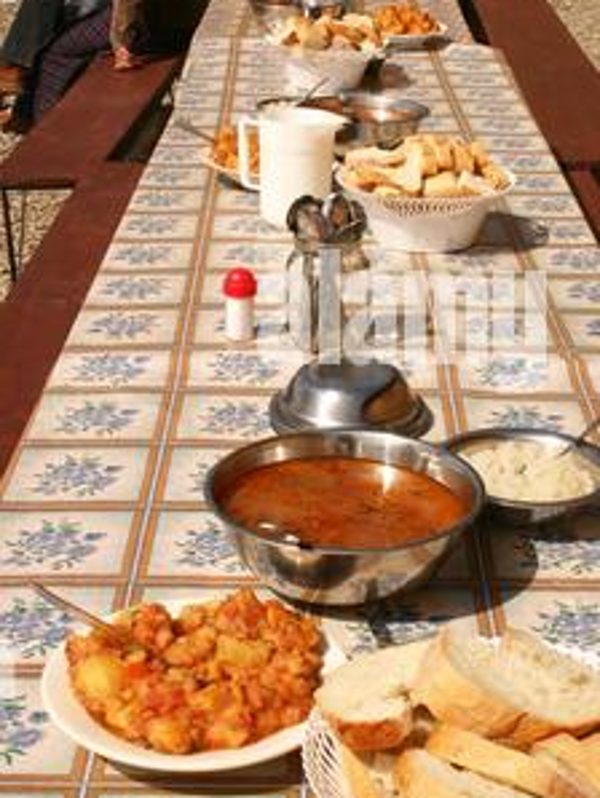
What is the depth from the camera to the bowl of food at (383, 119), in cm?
431.2
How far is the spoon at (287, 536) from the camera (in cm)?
199.3
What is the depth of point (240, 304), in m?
2.998
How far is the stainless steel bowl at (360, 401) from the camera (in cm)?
252.3
